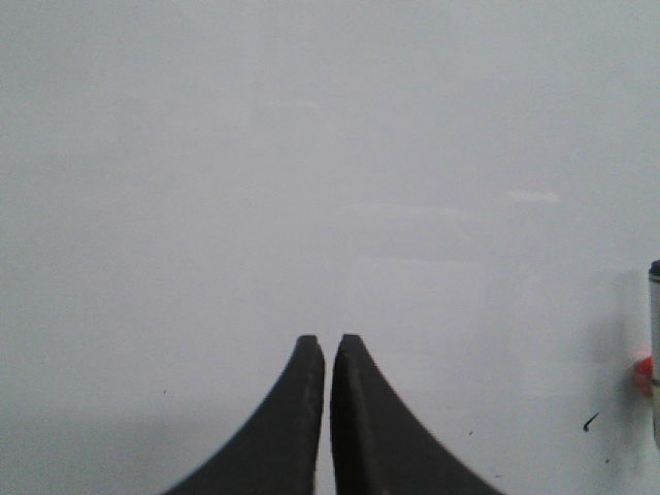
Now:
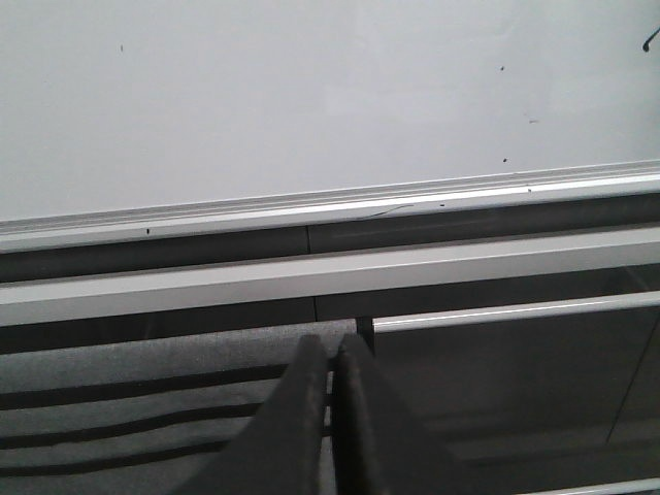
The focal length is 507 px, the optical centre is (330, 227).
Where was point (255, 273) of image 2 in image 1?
out of view
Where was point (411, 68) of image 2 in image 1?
hidden
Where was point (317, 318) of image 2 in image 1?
out of view
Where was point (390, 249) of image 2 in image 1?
out of view
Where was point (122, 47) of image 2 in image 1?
[158, 398]
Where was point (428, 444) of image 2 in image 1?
on the gripper
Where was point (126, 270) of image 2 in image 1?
out of view
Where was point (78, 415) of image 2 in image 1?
out of view
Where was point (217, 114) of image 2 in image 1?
hidden
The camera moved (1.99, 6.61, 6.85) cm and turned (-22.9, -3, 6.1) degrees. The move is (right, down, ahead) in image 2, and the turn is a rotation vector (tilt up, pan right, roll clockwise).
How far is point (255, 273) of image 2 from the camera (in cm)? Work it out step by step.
In image 1: out of view, so can't triangulate
Depth ≈ 31.0 cm
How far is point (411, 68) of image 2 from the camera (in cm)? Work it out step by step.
In image 1: hidden, so can't triangulate
Depth ≈ 24.6 cm
